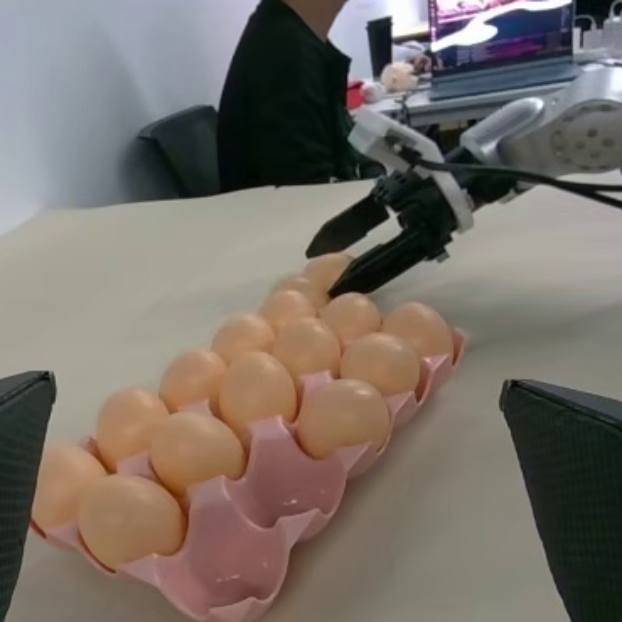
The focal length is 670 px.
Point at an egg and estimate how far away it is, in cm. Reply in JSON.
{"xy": [128, 516], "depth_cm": 24.6}
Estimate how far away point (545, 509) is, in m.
0.092
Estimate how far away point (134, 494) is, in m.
0.251
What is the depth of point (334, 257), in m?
0.443
